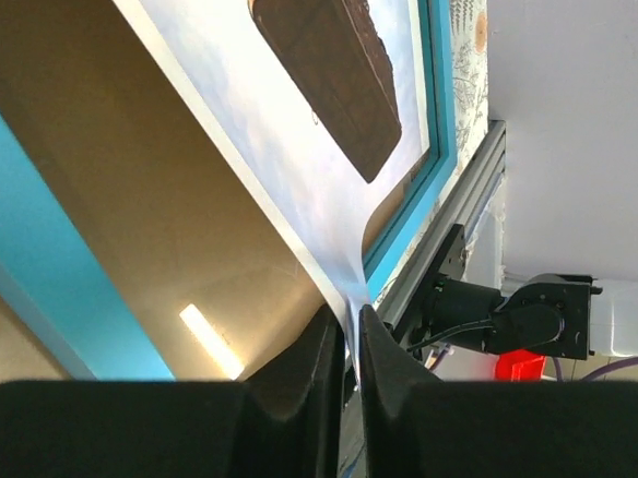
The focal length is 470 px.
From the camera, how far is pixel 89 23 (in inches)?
5.71

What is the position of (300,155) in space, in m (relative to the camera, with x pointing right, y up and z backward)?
(-0.009, 0.042, -0.240)

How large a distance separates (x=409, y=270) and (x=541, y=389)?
394 mm

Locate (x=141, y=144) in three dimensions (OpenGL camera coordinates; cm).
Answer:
(-6.1, 3.2, -16.7)

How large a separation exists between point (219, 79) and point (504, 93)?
1.732ft

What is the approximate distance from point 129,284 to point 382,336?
4.13 inches

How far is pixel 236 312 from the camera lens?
223mm

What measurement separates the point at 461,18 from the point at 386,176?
0.665 ft

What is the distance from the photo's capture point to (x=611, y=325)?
35.8cm

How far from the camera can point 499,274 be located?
2.511 feet

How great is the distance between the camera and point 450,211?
491mm

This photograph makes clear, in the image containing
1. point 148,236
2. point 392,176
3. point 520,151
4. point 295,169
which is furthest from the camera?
point 520,151

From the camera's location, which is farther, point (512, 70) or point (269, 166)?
point (512, 70)

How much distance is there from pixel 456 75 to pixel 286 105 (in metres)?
0.275

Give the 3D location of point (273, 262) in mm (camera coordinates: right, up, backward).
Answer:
(-22, -12, -240)

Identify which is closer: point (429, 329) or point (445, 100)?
point (445, 100)

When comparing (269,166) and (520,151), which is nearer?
(269,166)

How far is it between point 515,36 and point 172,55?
1.715 feet

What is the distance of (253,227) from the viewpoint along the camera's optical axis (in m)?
0.224

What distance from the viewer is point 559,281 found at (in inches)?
15.26

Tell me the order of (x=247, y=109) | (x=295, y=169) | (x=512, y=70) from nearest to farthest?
(x=247, y=109) → (x=295, y=169) → (x=512, y=70)

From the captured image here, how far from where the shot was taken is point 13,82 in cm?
13.2

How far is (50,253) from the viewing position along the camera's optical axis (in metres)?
0.126
